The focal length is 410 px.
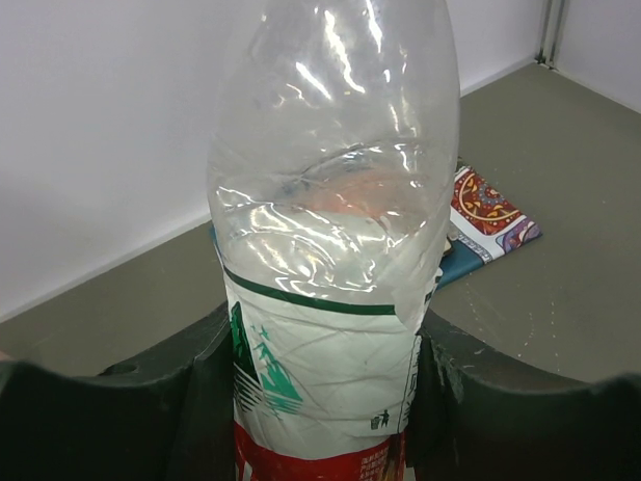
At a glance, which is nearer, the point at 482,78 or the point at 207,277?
the point at 207,277

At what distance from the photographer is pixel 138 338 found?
1.888 ft

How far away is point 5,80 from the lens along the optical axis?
0.492 m

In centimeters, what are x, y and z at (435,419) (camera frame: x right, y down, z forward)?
(2.3, 3.5, 8.0)

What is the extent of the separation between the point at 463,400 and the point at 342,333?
26 millimetres

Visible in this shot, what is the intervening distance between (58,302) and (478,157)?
28.25 inches

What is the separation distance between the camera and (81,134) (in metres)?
0.564

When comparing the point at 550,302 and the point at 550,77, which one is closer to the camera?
the point at 550,302

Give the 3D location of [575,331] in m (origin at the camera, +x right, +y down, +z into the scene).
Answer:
(0.276, 0.099, 0.435)

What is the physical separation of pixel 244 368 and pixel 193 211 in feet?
2.165

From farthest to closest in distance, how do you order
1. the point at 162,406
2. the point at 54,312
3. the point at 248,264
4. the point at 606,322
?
1. the point at 54,312
2. the point at 606,322
3. the point at 248,264
4. the point at 162,406

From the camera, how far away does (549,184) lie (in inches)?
22.27

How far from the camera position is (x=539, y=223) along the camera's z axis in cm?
52.9

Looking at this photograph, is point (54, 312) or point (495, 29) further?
point (495, 29)

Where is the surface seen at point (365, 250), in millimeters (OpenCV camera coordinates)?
(8, 2, 77)

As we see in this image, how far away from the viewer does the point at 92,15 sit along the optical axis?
1.588 feet

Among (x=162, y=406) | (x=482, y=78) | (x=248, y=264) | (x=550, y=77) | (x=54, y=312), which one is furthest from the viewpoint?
(x=482, y=78)

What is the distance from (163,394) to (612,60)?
861 millimetres

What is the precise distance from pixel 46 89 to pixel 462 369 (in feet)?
2.026

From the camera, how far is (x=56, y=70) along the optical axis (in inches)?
19.88

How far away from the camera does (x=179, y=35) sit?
0.534 m

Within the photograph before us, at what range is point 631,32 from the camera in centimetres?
62.5

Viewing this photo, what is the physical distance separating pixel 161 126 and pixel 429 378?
61.0cm
